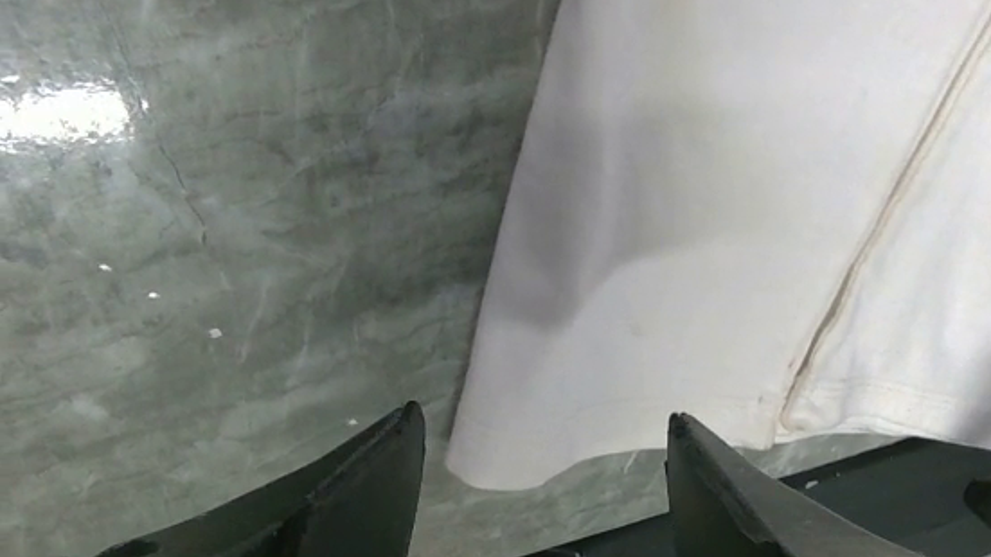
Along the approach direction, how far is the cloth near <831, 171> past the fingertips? 8.8 cm forward.
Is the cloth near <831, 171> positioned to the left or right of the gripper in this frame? Right, that's it.
